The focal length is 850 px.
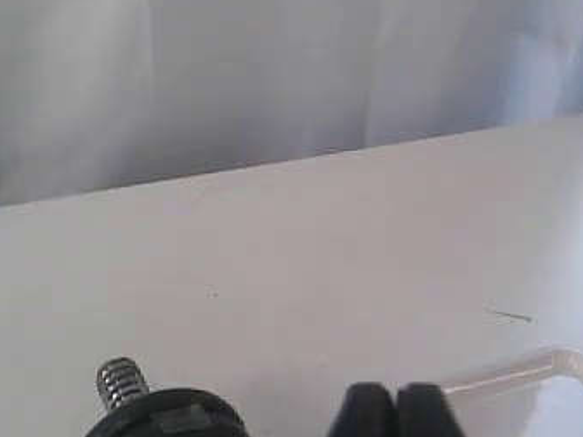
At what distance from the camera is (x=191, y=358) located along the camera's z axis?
586mm

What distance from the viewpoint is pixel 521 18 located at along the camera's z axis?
3.006 ft

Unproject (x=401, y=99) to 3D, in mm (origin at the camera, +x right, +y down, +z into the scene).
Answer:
(116, -125, 890)

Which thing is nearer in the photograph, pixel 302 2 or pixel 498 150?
pixel 302 2

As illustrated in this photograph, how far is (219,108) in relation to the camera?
78.5 cm

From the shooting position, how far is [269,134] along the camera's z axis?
828 millimetres

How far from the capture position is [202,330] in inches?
24.14

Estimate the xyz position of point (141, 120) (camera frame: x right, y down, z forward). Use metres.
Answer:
(-0.128, -0.084, 0.754)

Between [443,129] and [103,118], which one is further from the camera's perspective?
[443,129]

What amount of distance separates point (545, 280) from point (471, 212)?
11.9 cm

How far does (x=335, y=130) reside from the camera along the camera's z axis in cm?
86.8

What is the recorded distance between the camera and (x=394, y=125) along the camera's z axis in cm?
90.6

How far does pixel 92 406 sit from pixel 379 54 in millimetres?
461

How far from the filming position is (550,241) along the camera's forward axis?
78.2cm

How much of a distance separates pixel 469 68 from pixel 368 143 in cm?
14.1

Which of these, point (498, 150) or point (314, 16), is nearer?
point (314, 16)

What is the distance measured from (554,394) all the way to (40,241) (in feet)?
1.33

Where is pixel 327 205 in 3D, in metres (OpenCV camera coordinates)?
(0.033, -0.012, 0.795)

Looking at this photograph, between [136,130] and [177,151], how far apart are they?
47 mm

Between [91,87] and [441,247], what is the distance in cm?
32.5

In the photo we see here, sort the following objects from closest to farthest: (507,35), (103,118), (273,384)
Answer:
(273,384)
(103,118)
(507,35)

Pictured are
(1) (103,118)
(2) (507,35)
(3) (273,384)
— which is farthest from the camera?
(2) (507,35)

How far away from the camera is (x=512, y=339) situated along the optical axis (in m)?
0.64
